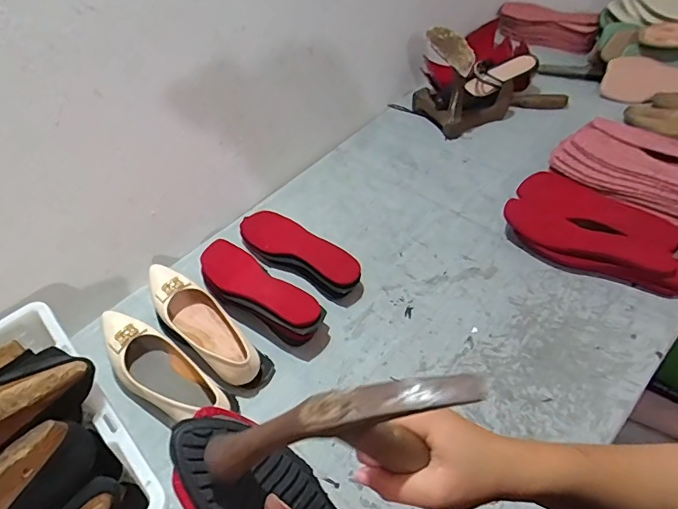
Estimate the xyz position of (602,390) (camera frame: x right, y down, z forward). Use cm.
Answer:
(34.2, 17.8, 63.8)

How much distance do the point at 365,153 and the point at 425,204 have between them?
7.74 inches

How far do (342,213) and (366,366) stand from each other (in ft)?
1.055

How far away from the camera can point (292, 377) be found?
0.675 metres

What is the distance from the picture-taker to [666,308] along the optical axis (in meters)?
0.719

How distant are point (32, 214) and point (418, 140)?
2.454ft

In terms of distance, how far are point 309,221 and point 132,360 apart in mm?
384

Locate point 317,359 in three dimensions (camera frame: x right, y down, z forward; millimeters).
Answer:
(-33, 156, 694)

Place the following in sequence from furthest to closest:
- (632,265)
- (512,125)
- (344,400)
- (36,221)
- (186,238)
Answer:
1. (512,125)
2. (186,238)
3. (632,265)
4. (36,221)
5. (344,400)

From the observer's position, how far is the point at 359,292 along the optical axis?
2.499ft

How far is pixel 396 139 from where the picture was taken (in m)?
1.026

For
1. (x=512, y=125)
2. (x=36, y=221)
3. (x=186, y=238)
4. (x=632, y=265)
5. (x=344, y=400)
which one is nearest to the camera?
(x=344, y=400)

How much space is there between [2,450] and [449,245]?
2.242 ft

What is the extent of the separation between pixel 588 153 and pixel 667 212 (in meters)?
0.158

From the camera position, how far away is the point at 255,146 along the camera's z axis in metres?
0.861

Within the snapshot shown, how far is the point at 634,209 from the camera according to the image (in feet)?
2.663

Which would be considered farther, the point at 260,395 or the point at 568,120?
the point at 568,120

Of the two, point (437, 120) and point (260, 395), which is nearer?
point (260, 395)

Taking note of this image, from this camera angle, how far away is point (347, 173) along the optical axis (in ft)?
3.208

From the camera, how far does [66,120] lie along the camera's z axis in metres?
0.590

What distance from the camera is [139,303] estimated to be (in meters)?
0.775

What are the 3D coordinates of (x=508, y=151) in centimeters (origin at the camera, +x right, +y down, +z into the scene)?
(35.1, -21.5, 100.5)

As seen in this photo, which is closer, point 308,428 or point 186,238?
point 308,428
